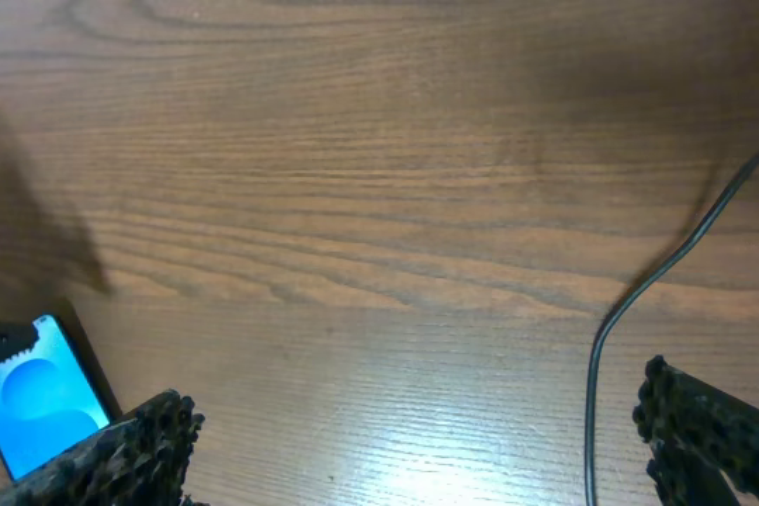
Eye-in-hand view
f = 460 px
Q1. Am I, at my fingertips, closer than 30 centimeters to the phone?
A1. No

